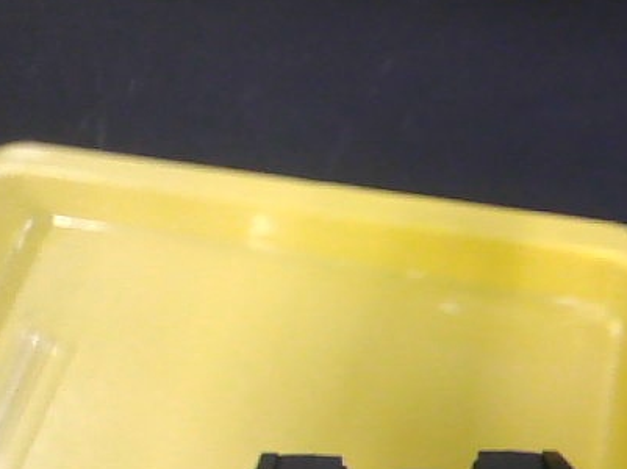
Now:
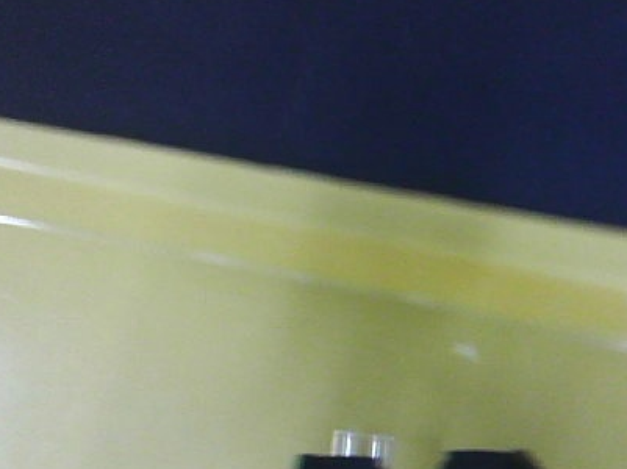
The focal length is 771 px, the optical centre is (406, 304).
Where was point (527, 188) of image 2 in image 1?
[493, 203]
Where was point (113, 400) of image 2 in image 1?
[192, 354]
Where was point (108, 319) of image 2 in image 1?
[192, 298]
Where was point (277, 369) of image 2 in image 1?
[313, 329]
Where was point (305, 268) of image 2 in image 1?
[335, 254]
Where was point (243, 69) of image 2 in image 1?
[294, 132]
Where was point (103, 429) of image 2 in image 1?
[184, 374]
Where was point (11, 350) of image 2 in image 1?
[120, 322]
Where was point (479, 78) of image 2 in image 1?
[459, 134]
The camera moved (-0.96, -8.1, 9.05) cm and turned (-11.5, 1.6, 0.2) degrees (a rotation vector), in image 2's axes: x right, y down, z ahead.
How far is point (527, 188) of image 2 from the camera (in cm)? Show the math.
In image 1: (493, 203)
Lens distortion: small
Without the rotation = (493, 203) rotated by (11.5, -1.6, -0.2) degrees = (474, 39)
Shift in y = 39 - 188 = -149 px
Pixels from centre = 39 - 304 = -265 px
Depth = (focal length · move down - pixels from centre · move ahead) / shift = (771 · (-8.1) - (-265) · 9.05) / (-149) = (-6245.1 - (-2398.25)) / (-149) = -3846.85 / (-149) = 25.8 cm
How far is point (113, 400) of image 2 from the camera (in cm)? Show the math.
In image 1: (192, 354)
Lens distortion: small
Without the rotation = (192, 354) rotated by (11.5, -1.6, -0.2) degrees = (167, 199)
Shift in y = 199 - 400 = -201 px
Pixels from centre = 199 - 304 = -105 px
Depth = (focal length · move down - pixels from centre · move ahead) / shift = (771 · (-8.1) - (-105) · 9.05) / (-201) = (-6245.1 - (-950.25)) / (-201) = -5294.85 / (-201) = 26.3 cm
